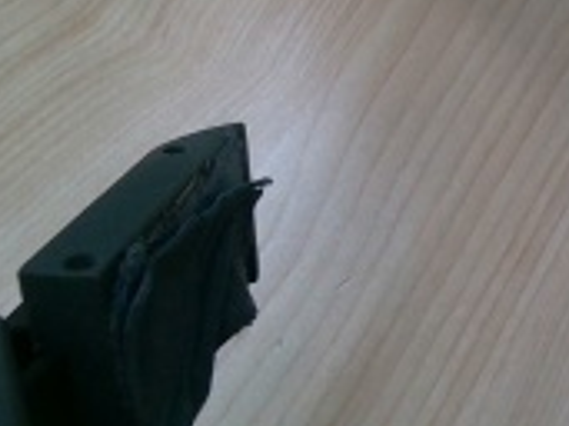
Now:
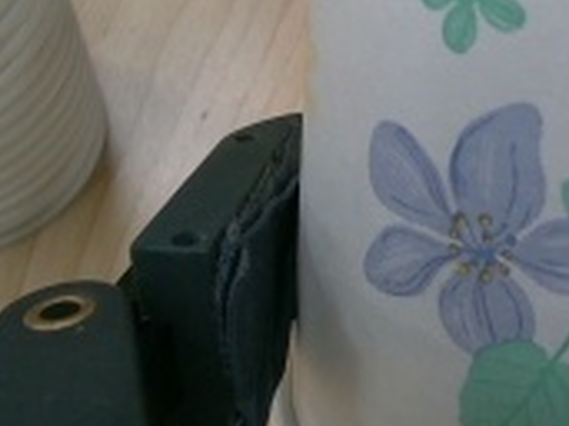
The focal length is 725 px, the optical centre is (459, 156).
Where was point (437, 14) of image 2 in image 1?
out of view
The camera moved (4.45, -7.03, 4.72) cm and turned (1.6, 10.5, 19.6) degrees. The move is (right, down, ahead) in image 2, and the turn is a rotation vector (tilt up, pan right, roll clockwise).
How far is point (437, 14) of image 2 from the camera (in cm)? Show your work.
Match in image 1: out of view, so can't triangulate
Depth by eye ≈ 6.2 cm
